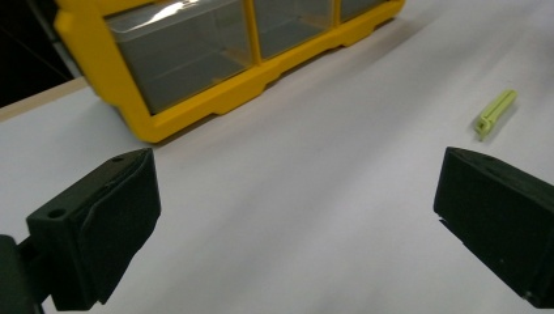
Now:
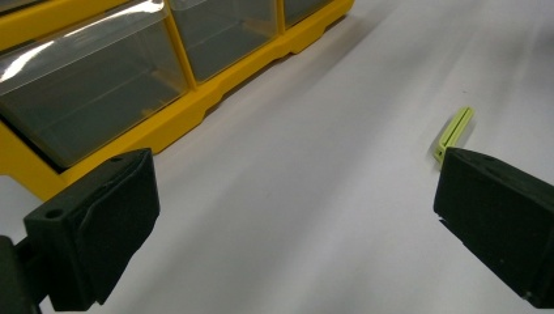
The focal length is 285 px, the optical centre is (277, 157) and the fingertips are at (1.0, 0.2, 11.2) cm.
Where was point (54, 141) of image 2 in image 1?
[150, 92]
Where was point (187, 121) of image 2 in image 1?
[249, 90]
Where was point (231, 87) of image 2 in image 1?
[289, 67]
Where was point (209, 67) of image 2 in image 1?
[272, 48]
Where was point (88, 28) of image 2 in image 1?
out of view
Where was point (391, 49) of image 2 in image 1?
[437, 45]
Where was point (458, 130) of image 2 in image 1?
[501, 107]
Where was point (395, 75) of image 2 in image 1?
[439, 66]
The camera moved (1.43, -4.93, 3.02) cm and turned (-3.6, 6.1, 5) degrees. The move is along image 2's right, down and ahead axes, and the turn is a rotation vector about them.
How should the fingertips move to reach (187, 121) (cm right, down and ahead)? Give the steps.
Same point in image 1: (249, 90)
Lens distortion: small
Corrected for the turn = (249, 90) rotated by (3.6, -6.1, -5) degrees = (210, 74)
Disparity in y = 74 - 121 = -47 px
Pixels from centre = 74 - 157 = -83 px
Depth = (focal length × move down - pixels from centre × move ahead) / disparity = (285 × (-4.93) - (-83) × 3.02) / (-47) = (-1405.05 - (-250.66)) / (-47) = -1154.39 / (-47) = 24.6 cm
Right of the camera = (x - centre x) × depth / focal length = (187 - 277) × 24.6 / 285 = -7.8 cm
Down from the camera = (y - centre y) × depth / focal length = (121 - 157) × 24.6 / 285 = -3.1 cm
From the fingertips = (right, down, depth) - fingertips = (-7.8, -3.1, 24.6) - (1.0, 0.2, 11.2) = (-8.8, -3.3, 13.4) cm
Between the fingers? no
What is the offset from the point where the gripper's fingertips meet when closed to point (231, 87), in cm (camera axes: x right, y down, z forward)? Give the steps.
Same point in image 1: (289, 67)
Lens distortion: small
Corrected for the turn = (289, 67) rotated by (3.6, -6.1, -5) degrees = (250, 47)
Disparity in y = 47 - 87 = -40 px
Pixels from centre = 47 - 157 = -110 px
Depth = (focal length × move down - pixels from centre × move ahead) / disparity = (285 × (-4.93) - (-110) × 3.02) / (-40) = (-1405.05 - (-332.2)) / (-40) = -1072.85 / (-40) = 26.8 cm
Right of the camera = (x - centre x) × depth / focal length = (231 - 277) × 26.8 / 285 = -4.3 cm
Down from the camera = (y - centre y) × depth / focal length = (87 - 157) × 26.8 / 285 = -6.6 cm
From the fingertips = (right, down, depth) - fingertips = (-4.3, -6.6, 26.8) - (1.0, 0.2, 11.2) = (-5.3, -6.8, 15.6) cm
Between the fingers? no
